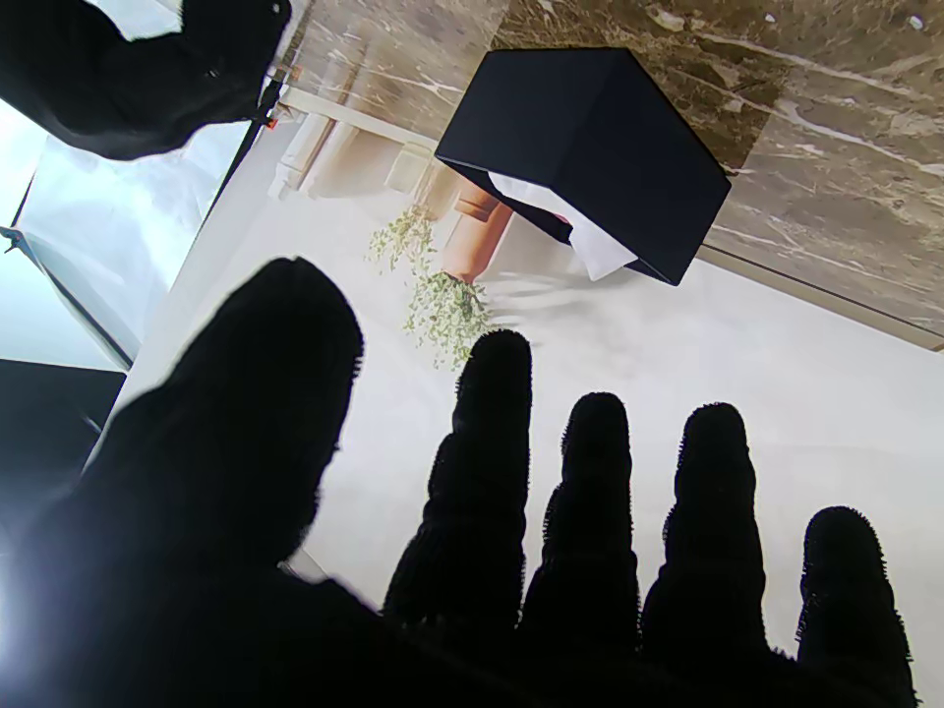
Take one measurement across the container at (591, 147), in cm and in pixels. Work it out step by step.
True span: about 17.5 cm
Edge pixels: (480, 64), (704, 237)
Span in the image = sqrt((704 - 480)^2 + (237 - 64)^2) = 283 px
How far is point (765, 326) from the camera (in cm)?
57.3
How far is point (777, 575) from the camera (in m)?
0.524
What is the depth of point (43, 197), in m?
1.984
